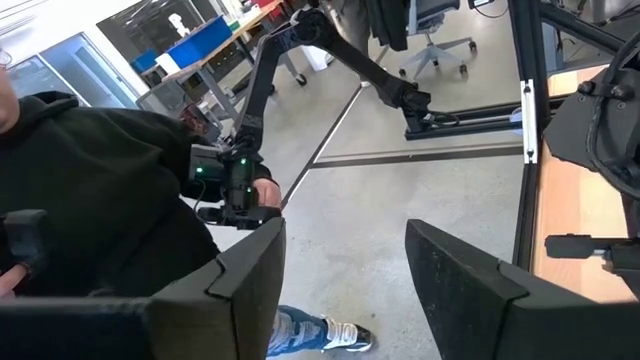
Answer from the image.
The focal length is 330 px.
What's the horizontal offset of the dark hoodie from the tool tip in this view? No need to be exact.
The sideways correction needed to align the end effector with the dark hoodie is 308 mm to the left.
